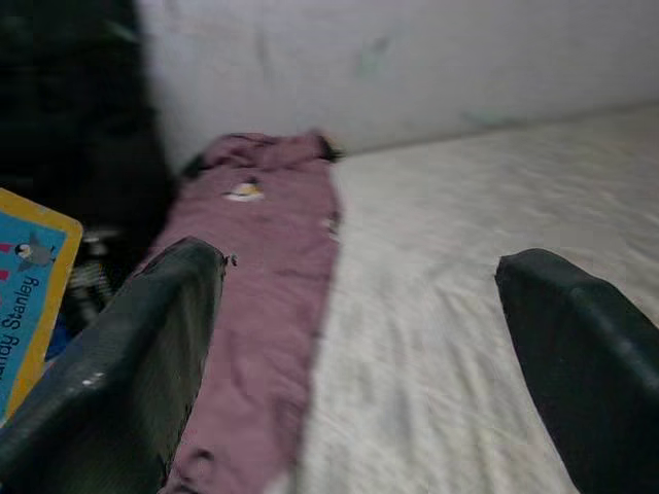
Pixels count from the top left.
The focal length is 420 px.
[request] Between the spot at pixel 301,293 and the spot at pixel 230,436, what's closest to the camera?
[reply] spot at pixel 230,436
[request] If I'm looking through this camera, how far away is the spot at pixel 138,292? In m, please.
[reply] 0.070
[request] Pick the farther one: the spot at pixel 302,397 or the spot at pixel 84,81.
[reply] spot at pixel 84,81
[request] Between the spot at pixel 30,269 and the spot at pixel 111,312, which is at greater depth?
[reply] spot at pixel 30,269
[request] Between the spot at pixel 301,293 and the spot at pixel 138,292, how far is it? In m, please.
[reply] 0.629
